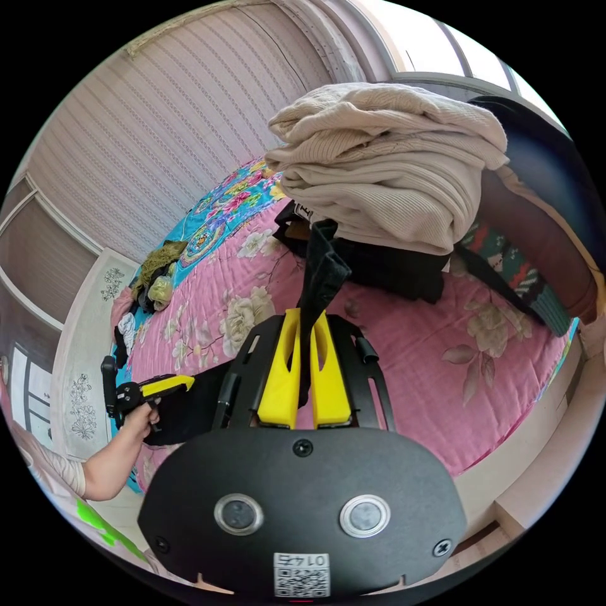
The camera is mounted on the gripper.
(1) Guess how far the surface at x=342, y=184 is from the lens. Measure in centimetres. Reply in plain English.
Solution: The depth of the surface at x=342, y=184 is 16.1 cm.
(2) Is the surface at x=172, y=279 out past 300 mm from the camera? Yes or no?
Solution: yes
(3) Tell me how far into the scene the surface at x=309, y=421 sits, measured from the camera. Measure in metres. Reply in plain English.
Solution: From the viewpoint of this photo, the surface at x=309, y=421 is 0.251 m away.
